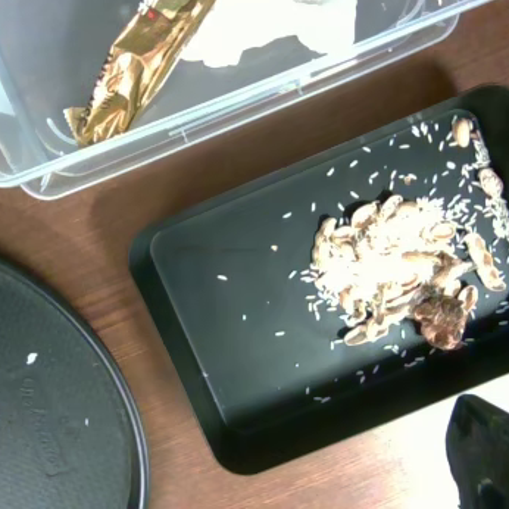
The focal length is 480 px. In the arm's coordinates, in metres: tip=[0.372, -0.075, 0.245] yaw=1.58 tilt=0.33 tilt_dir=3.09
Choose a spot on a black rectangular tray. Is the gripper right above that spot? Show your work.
Black rectangular tray: at (224, 290)
Where the gripper would land: (212, 255)
Error right in the image ≈ 0.009 m
Error up in the image ≈ -0.025 m
Image right, in the arm's axes = (cos(yaw), sin(yaw)) = (cos(1.58), sin(1.58)) = (-0.009, 1.000)
Image up, in the arm's axes = (-sin(yaw), cos(yaw)) = (-1.000, -0.009)
Move = error right × image right + error up × image up = 0.009 × (-0.009, 1.000) + (-0.025) × (-1.000, -0.009) = (0.025, 0.009) m
Goal = tip + move = (0.372, -0.075) + (0.025, 0.009) = (0.397, -0.066) m
Distance to move = √(0.025² + 0.009²) = 0.027 m
Lined up (within 0.02 m)? 0.027 ≥ 0.02, so no
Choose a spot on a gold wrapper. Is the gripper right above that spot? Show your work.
Gold wrapper: at (144, 52)
Where the gripper would land: (212, 255)
Error right in the image ≈ -0.041 m
Error up in the image ≈ 0.128 m
Image right, in the arm's axes = (cos(yaw), sin(yaw)) = (cos(1.58), sin(1.58)) = (-0.009, 1.000)
Image up, in the arm's axes = (-sin(yaw), cos(yaw)) = (-1.000, -0.009)
Move = error right × image right + error up × image up = -0.041 × (-0.009, 1.000) + 0.128 × (-1.000, -0.009) = (-0.128, -0.042) m
Goal = tip + move = (0.372, -0.075) + (-0.128, -0.042) = (0.244, -0.117) m
Distance to move = √((-0.128)² + (-0.042)²) = 0.135 m
Lined up (within 0.02 m)? 0.135 ≥ 0.02, so no
